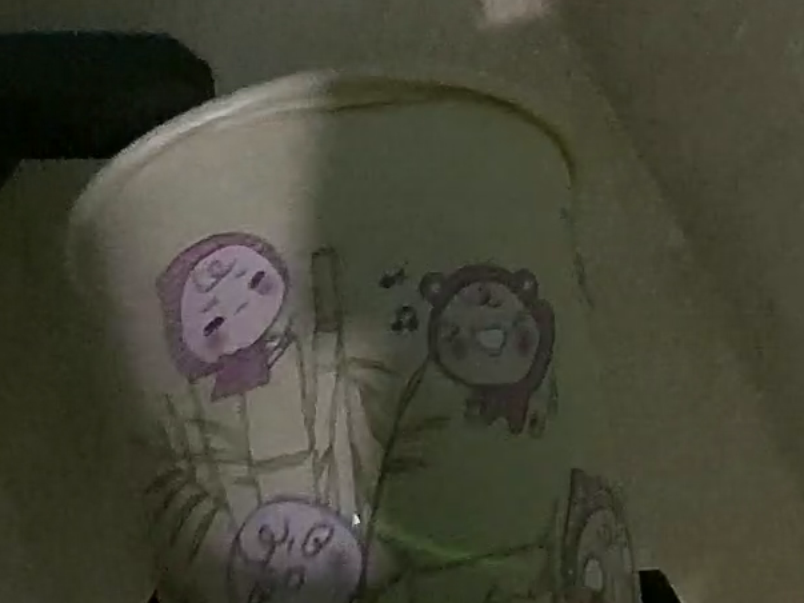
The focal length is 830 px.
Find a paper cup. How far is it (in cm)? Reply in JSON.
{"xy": [331, 283], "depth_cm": 7.3}
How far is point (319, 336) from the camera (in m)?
0.073
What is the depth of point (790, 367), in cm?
16.0
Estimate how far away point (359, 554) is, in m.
0.071
